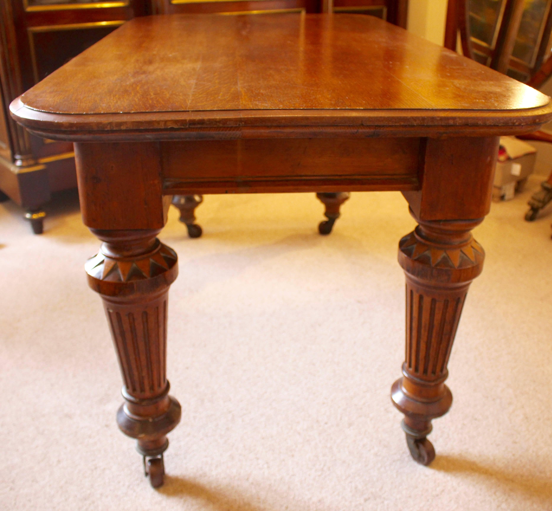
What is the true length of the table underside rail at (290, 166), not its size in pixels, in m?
0.54 m
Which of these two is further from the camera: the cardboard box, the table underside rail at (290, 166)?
the cardboard box
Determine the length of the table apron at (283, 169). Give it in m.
0.85 m
